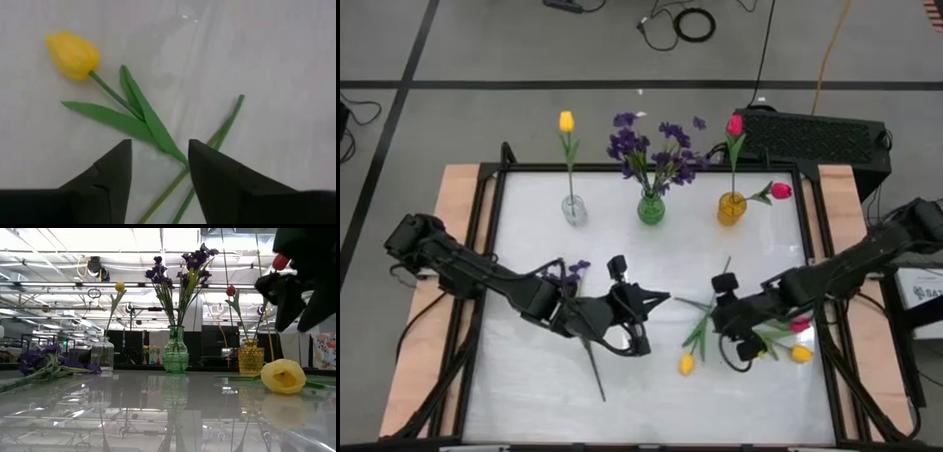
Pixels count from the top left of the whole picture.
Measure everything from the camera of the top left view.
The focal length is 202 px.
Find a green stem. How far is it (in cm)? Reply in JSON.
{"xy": [176, 181], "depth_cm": 18.5}
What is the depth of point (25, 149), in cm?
17.3
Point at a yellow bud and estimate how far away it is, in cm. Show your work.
Position in the image: (71, 55)
Edge pixels: (50, 35), (91, 70)
Apparent span = sqrt((91 - 50)**2 + (70 - 35)**2) = 54 px
Physical span ~ 4.8 cm
Distance from the camera = focal length * physical span / apparent span = 202 * 4.8 / 54 = 18.0 cm
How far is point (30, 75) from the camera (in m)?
0.185
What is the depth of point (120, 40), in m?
0.204
